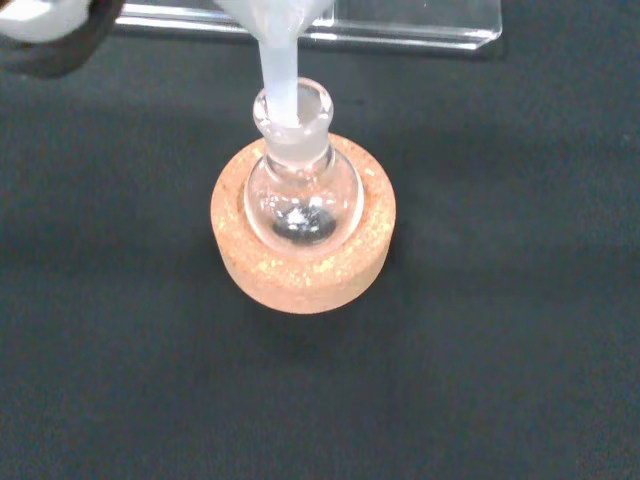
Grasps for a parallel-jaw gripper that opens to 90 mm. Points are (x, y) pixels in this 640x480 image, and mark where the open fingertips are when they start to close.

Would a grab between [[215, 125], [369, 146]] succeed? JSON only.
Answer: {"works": true}

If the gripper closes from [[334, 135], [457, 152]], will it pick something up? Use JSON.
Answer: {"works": false, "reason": "finger_hits_object"}

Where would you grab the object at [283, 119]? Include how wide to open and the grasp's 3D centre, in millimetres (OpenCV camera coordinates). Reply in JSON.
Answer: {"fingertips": [[217, 148], [372, 130]], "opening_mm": 56, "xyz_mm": [-10, -36, 218]}

